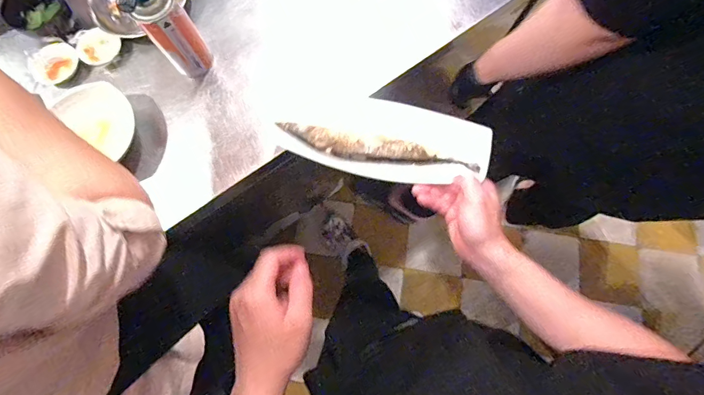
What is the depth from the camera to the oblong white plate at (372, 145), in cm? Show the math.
Opposite edges: (276, 122), (489, 164)
Actual span across the view ≈ 28.6 cm
Apparent span = √((489 − 276)² + (164 − 122)²) = 217 px
Focal length ≈ 380 px
Distance from the camera = focal length × actual span ÷ apparent span = 380 × 28.6 ÷ 217 = 50.1 cm
